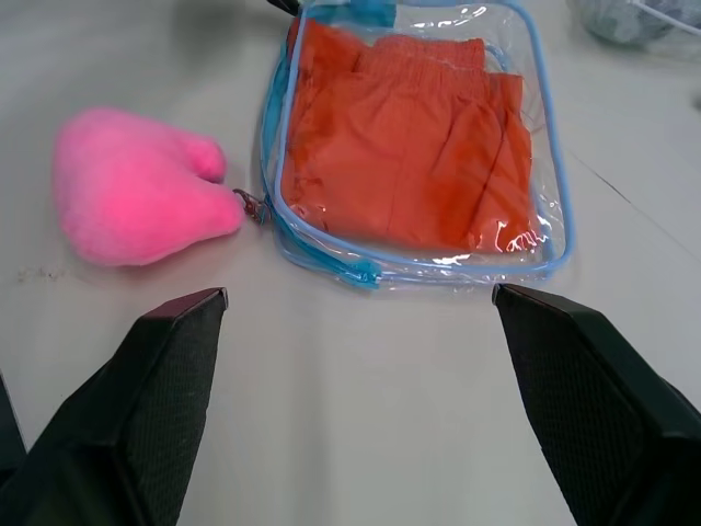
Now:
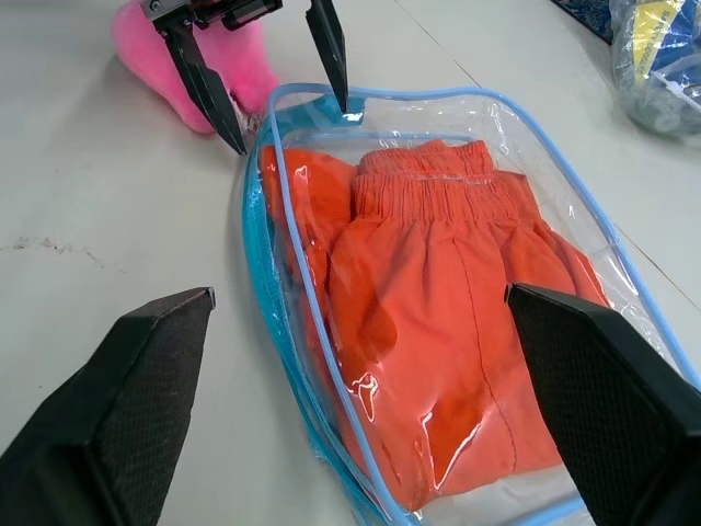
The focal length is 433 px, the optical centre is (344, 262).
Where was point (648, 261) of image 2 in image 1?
[607, 184]
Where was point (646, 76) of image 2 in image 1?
out of view
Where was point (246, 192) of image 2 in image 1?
moved
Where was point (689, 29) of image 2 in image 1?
out of view
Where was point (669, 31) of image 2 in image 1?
out of view
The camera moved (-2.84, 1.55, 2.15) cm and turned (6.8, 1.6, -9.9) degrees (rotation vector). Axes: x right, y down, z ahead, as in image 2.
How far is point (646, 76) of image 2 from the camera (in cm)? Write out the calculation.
In image 1: out of view, so can't triangulate
Depth by eye ≈ 46.8 cm
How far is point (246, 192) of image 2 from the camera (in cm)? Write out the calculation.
In image 1: it moved, so can't triangulate
Depth by eye ≈ 22.6 cm
